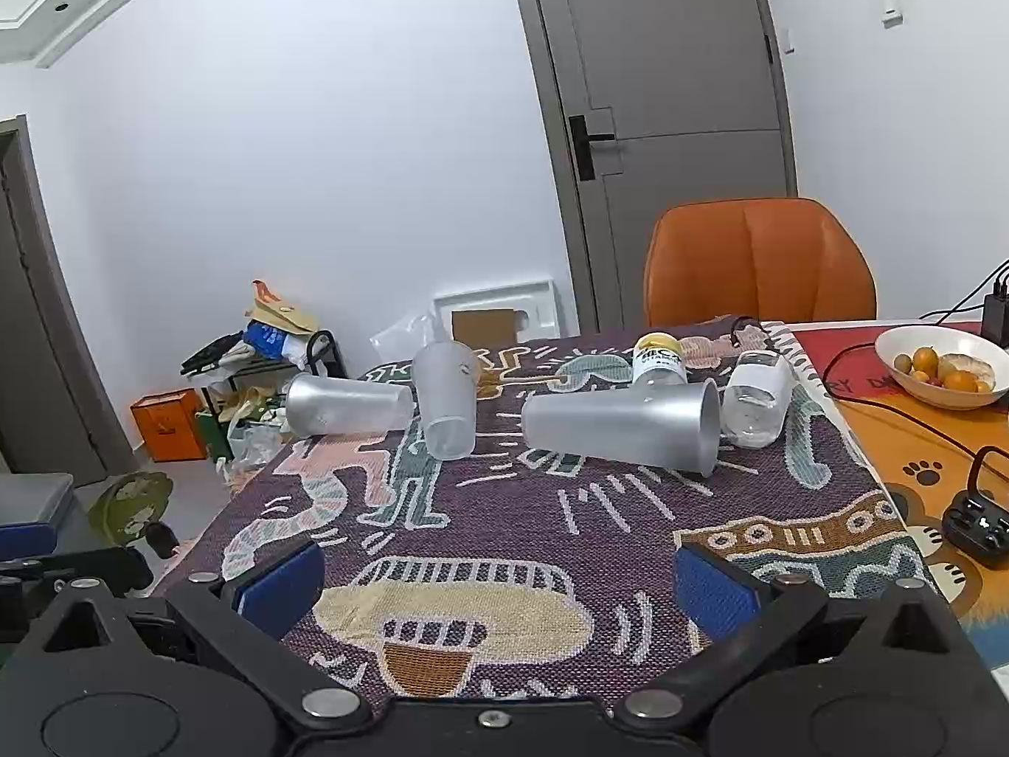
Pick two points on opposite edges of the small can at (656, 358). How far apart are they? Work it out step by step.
Physical size ≈ 5.4 cm
Edges: (632, 359), (682, 357)
Apparent size = √((682 - 632)² + (359 - 357)²) = 50 px
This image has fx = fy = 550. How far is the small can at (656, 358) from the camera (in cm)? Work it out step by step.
Distance = focal length · physical size / apparent size = 550 · 5.4 / 50 = 59.4 cm
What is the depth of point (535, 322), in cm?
202.0
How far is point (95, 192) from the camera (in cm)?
200.0
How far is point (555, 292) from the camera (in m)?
1.979
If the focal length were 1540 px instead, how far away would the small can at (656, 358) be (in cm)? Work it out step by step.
Distance = focal length · physical size / apparent size = 1540 · 5.4 / 50 = 166.3 cm
